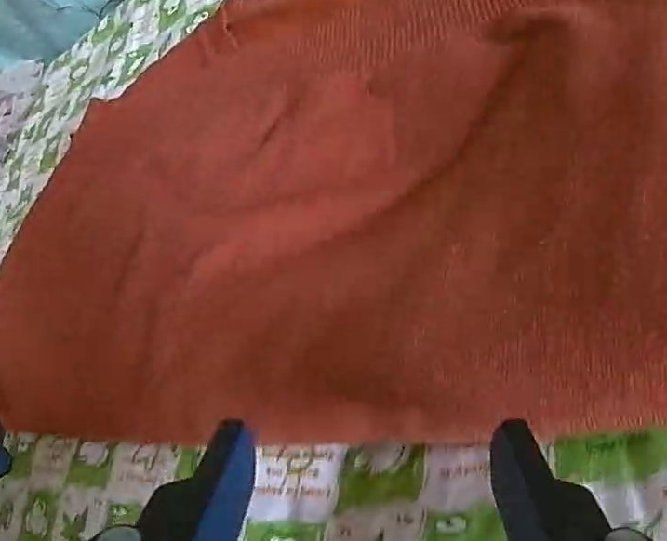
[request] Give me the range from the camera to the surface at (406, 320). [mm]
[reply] 193 millimeters.
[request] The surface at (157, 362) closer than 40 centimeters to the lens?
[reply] Yep.
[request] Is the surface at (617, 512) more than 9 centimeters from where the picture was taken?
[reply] Yep.
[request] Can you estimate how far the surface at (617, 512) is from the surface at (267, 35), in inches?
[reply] 14.0 inches.
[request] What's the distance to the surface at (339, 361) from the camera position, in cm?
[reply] 20.5 centimeters.
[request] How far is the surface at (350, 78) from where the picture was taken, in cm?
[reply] 30.8 centimeters.
